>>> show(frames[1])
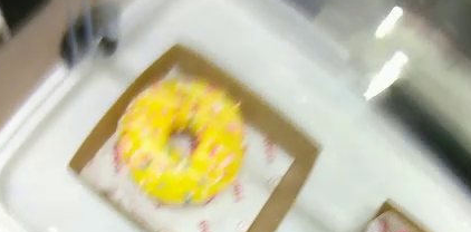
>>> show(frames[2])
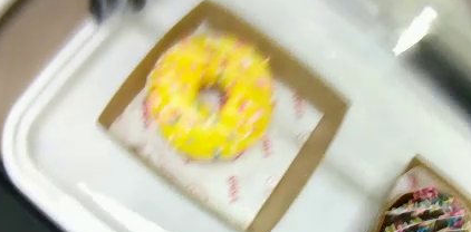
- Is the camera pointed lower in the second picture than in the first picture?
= yes
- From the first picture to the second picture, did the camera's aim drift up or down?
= down
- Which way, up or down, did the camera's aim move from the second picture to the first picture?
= up
